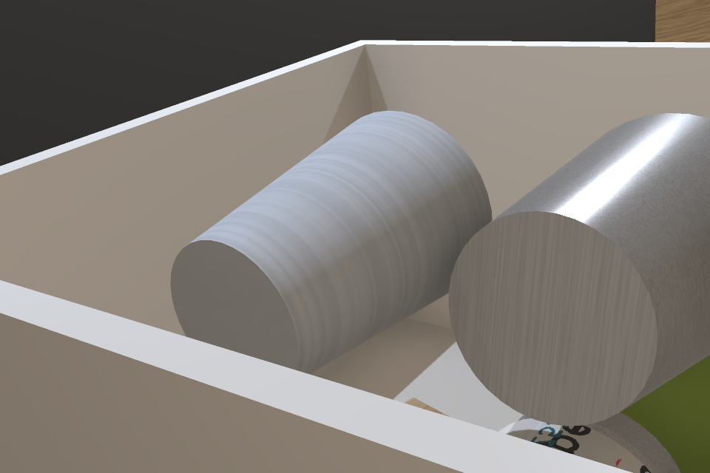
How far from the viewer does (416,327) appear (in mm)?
506

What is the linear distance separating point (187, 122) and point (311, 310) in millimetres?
180

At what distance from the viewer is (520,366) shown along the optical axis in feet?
0.774

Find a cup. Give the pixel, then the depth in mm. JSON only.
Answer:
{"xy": [594, 277], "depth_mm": 216}

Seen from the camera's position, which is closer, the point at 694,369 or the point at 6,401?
the point at 6,401

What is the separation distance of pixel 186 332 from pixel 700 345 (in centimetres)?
14.4

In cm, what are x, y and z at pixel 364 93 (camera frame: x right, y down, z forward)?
(0.5, -7.9, 46.7)

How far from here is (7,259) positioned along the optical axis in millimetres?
306

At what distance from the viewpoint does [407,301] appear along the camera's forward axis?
24.2 centimetres

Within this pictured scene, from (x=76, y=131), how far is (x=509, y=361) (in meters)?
0.658

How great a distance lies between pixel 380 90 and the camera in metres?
0.466

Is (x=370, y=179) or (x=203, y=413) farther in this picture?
(x=370, y=179)

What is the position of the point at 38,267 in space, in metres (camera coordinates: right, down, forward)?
(-0.119, 0.012, 0.317)

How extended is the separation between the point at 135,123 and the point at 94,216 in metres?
0.043

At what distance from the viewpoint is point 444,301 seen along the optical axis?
0.495 meters

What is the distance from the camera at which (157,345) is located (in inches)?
6.62

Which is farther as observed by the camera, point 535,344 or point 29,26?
point 29,26

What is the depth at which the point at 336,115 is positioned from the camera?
0.449m
